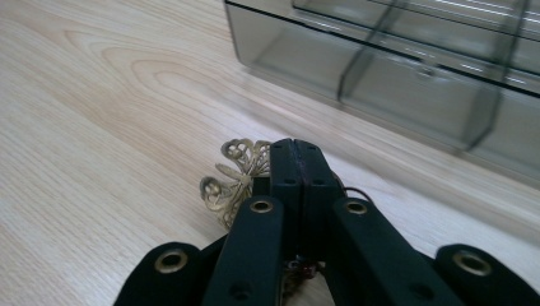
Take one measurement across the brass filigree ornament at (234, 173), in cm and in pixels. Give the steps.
Actual size ≈ 3.5 cm
Opposite edges: (209, 209), (259, 140)
Size in the image = sqrt((259 - 209)^2 + (209 - 140)^2) = 85 px
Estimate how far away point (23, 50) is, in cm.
19.7
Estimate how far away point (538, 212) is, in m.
0.11
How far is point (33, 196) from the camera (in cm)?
13.2
